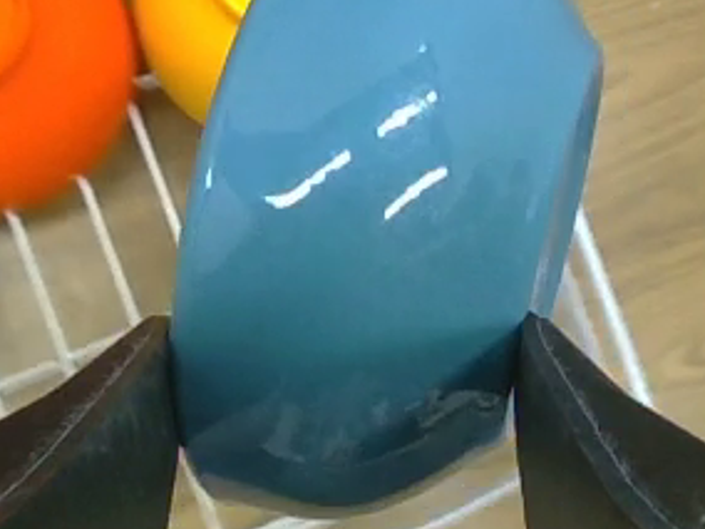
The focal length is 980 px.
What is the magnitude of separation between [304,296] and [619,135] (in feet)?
1.151

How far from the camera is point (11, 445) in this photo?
0.097 meters

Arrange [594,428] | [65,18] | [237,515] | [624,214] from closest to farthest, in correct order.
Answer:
[594,428] < [65,18] < [237,515] < [624,214]

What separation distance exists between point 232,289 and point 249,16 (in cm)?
3.7

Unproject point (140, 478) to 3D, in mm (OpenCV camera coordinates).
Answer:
(-26, 26, 121)

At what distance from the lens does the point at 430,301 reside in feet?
0.430

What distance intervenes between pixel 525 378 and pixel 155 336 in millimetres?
51

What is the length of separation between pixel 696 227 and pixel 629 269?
4.1 centimetres

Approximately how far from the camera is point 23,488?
8.8cm

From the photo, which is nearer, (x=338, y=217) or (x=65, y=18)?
(x=338, y=217)

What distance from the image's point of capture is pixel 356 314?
129mm

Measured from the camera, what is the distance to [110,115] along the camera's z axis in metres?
0.336

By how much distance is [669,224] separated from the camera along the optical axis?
1.476 ft

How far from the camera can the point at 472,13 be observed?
0.135 m

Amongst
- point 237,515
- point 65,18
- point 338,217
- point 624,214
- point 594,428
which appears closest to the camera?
point 594,428

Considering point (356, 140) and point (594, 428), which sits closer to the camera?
point (594, 428)

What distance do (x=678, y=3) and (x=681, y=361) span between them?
171 millimetres

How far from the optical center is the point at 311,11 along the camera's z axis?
131 mm

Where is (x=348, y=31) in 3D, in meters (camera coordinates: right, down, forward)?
(0.000, -0.031, 0.130)

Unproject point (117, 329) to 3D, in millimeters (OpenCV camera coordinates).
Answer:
(-93, 25, 394)

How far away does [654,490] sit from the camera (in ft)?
0.270

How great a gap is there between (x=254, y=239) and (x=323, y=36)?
0.029 meters
